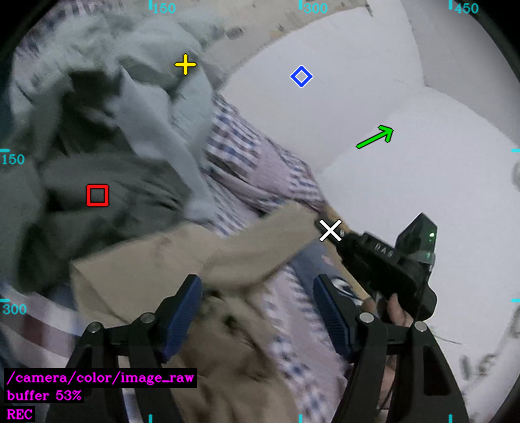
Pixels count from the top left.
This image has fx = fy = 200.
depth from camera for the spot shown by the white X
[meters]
0.222 meters

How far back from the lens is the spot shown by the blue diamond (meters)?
0.986 meters

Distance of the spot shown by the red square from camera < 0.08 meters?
no

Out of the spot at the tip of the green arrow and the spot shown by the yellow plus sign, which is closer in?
the spot shown by the yellow plus sign

